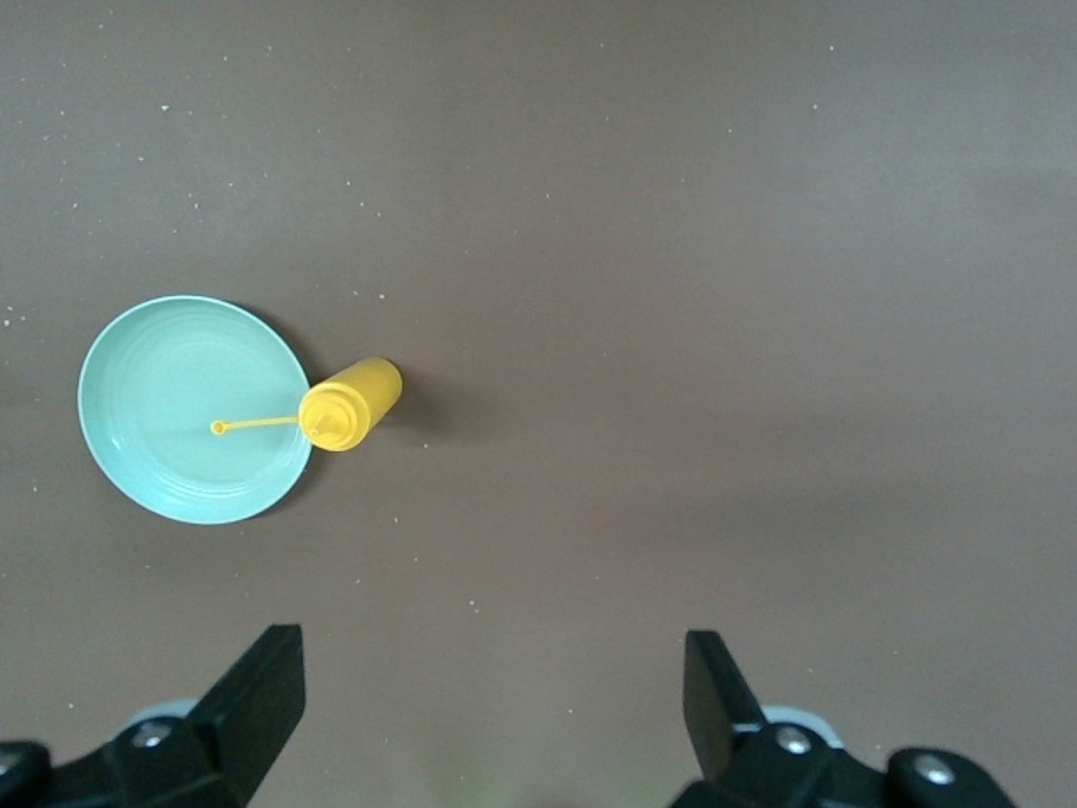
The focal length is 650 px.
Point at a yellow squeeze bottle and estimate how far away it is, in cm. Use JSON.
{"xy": [342, 408], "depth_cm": 42.2}
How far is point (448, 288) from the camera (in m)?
0.557
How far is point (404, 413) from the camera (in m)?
0.577
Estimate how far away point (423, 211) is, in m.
0.544
